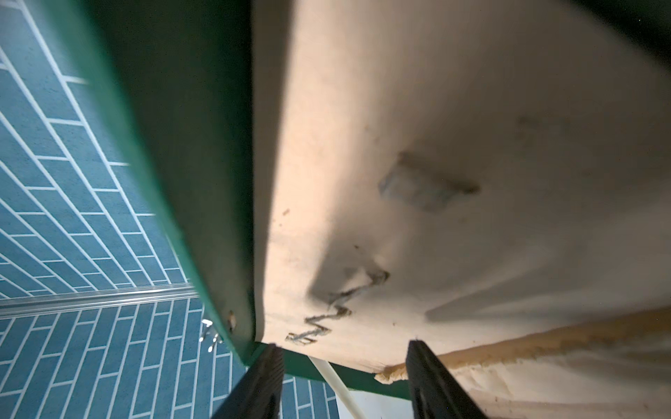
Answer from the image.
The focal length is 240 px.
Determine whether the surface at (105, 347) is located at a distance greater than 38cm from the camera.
yes
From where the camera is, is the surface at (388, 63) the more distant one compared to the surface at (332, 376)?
no
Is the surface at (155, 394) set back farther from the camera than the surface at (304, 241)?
yes
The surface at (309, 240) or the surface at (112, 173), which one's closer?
the surface at (309, 240)
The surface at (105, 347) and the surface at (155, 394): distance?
approximately 17.1cm
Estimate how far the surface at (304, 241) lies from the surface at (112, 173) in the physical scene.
approximately 49.0cm
